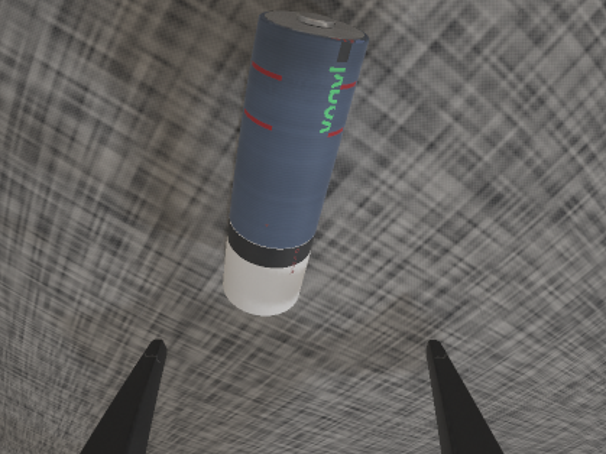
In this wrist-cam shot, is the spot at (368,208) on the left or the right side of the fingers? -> Right, as far as I can tell.
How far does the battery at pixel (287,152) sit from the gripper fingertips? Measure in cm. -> 5.7 cm from the fingertips.
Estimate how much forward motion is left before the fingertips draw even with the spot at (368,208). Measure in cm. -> 2.4 cm along the approach axis.
